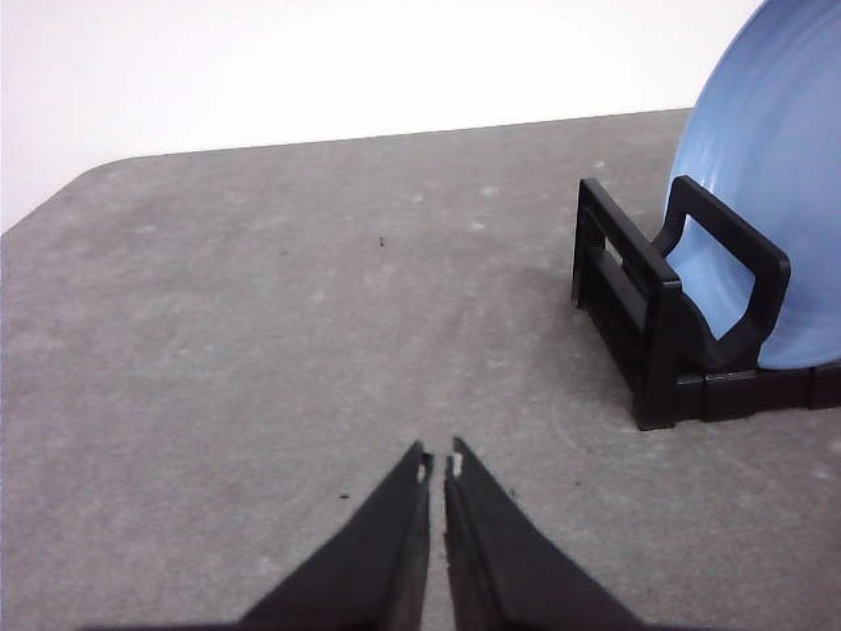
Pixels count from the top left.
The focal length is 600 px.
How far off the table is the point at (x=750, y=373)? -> It's 0.9 in up.
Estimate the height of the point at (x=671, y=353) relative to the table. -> It's 1.6 in up.
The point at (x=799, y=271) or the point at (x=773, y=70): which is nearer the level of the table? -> It's the point at (x=799, y=271).
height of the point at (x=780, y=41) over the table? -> It's 5.4 in up.
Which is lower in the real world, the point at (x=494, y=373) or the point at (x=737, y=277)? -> It's the point at (x=494, y=373).
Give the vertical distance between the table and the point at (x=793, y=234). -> It's 2.3 in up.
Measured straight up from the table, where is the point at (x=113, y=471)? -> It's 0.0 in up.
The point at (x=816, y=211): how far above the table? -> Its height is 2.8 in.
